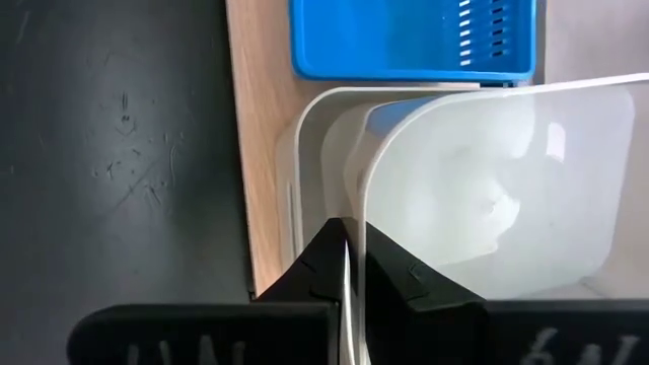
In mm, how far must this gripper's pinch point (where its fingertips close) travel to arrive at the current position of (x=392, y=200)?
38

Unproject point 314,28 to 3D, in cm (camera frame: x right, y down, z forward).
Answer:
(-0.6, -11.0, 23.9)

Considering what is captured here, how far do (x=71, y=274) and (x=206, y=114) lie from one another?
151 mm

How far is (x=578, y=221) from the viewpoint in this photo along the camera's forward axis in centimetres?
16.7

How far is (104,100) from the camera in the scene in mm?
229

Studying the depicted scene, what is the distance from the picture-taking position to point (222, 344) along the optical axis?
3.5 centimetres

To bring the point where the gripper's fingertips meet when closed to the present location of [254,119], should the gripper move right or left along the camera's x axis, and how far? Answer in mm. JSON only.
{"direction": "left", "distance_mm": 57}

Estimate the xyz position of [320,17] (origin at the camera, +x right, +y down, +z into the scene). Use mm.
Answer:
(-1, -118, 237)

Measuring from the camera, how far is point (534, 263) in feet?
0.557

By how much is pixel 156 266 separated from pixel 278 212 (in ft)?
0.363

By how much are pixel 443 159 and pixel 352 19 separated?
0.503 feet

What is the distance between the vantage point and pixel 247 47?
21.6 cm

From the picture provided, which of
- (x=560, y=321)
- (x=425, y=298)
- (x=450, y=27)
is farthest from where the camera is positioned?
(x=450, y=27)

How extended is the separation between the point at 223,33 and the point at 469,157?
0.200 metres

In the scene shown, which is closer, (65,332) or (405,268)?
(405,268)

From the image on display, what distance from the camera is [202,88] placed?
24.8cm

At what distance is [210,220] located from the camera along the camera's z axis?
0.262 metres

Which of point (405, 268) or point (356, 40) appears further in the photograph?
point (356, 40)

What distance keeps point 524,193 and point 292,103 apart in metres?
0.150

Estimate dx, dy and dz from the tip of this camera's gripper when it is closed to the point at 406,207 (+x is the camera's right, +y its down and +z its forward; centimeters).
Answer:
(2.6, -0.7, 3.5)

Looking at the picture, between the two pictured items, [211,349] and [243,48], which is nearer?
[211,349]

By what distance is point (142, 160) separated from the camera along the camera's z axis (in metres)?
0.241

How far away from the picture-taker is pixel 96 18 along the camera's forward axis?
0.222 meters

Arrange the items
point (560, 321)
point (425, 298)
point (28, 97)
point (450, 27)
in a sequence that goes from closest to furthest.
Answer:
point (560, 321)
point (425, 298)
point (28, 97)
point (450, 27)

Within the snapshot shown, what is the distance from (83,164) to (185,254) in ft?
0.315

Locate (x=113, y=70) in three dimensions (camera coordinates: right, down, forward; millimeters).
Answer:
(-146, -77, 228)

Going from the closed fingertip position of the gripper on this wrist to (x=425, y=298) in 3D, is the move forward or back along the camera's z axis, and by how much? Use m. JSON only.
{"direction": "back", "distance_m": 0.049}
